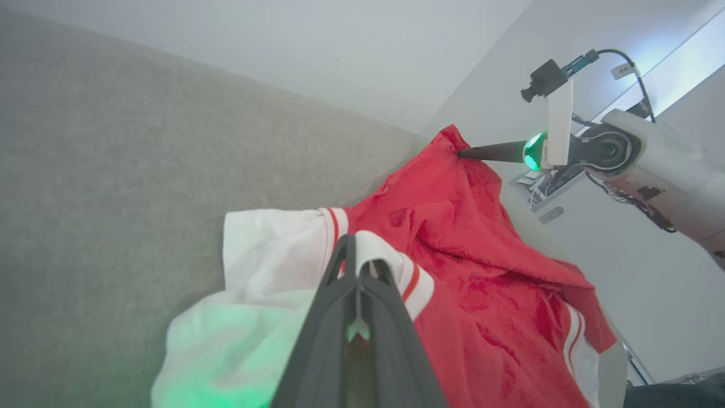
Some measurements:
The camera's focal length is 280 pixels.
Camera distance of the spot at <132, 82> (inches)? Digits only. 7.5
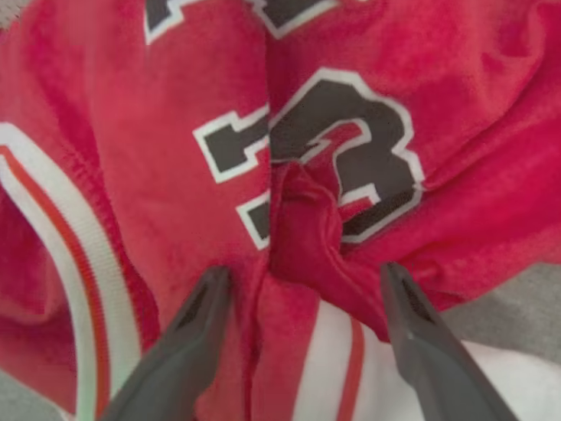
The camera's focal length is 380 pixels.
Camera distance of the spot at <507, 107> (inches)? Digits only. 4.4
